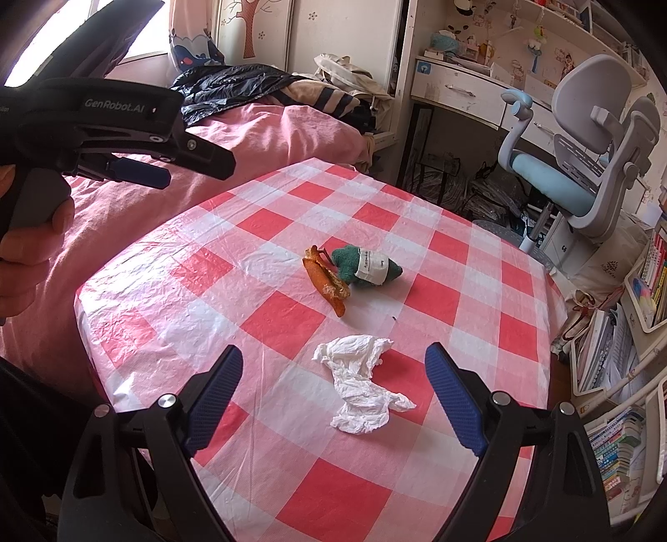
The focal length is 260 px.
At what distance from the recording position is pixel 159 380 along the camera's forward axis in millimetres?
159

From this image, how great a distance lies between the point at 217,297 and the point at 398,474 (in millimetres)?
215

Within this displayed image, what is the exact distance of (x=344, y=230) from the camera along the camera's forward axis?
0.326m

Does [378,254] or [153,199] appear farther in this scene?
[153,199]

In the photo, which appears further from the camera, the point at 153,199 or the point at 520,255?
the point at 520,255

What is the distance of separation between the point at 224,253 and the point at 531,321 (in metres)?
0.374

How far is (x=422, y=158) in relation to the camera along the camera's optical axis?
1.312 meters

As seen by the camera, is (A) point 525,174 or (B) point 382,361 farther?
(A) point 525,174

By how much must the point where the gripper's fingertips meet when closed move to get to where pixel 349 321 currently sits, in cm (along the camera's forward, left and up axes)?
(10.0, -1.3, -0.1)

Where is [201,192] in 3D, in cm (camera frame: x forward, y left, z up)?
(34.7, 20.7, 13.6)

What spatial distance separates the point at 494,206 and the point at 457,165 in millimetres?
339

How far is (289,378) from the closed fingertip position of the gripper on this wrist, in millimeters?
74

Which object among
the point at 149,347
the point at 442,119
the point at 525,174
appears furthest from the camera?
the point at 442,119

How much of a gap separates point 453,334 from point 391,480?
0.487 feet

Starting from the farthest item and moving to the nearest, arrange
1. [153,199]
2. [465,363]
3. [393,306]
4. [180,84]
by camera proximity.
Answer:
[180,84] → [153,199] → [393,306] → [465,363]

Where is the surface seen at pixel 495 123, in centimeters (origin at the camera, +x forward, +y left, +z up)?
(74.6, -66.4, 63.9)

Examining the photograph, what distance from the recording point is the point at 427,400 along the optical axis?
177mm

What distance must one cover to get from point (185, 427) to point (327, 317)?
0.174 m

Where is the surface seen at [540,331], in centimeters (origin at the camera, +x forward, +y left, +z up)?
(23.0, -25.1, -6.2)

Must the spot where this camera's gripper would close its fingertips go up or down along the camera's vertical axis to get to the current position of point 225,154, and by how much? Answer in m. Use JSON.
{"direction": "up", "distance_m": 0.106}

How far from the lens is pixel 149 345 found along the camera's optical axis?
0.178 m

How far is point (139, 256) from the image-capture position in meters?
0.249

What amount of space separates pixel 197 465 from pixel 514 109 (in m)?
0.867

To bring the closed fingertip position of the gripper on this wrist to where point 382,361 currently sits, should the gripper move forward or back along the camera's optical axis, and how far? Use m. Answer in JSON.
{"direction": "forward", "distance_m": 0.069}

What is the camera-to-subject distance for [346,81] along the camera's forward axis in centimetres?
78.4

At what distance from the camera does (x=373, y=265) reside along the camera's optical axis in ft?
0.812

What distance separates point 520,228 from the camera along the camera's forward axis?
111.2cm
